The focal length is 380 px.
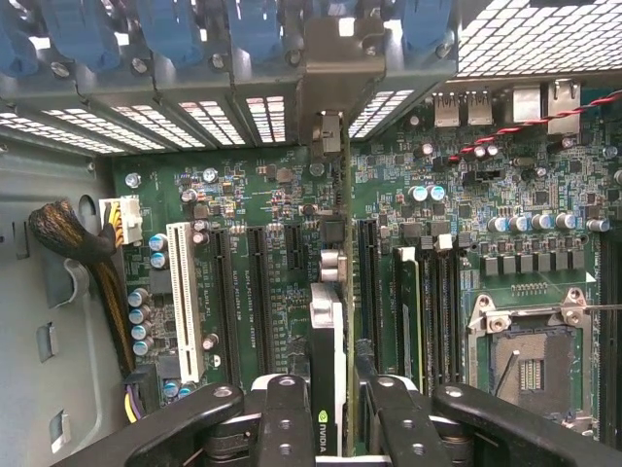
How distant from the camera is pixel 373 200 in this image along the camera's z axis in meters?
0.216

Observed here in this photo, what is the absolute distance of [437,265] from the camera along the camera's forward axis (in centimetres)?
21.8

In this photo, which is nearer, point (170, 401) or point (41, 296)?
point (41, 296)

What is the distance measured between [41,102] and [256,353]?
0.526 feet

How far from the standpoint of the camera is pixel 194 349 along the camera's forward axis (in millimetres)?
206

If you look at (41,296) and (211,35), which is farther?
(41,296)

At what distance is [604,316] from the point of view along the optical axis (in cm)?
22.8

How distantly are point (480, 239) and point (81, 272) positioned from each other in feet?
0.681

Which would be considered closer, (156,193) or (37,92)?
(37,92)

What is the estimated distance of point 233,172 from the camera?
0.692ft

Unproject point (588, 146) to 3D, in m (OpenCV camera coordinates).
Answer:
(0.162, -0.053, 0.220)

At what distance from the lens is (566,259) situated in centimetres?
22.1

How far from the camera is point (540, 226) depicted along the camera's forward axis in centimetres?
21.8

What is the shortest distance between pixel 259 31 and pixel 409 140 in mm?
141

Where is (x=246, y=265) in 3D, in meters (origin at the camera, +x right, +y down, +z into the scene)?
(-0.036, 0.015, 0.215)

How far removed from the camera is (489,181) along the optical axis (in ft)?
0.718

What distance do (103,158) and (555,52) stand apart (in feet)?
0.714

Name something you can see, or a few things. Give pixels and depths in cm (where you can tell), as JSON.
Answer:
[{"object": "processor socket", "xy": [529, 364], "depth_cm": 22.7}, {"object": "gpu", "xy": [328, 321]}]
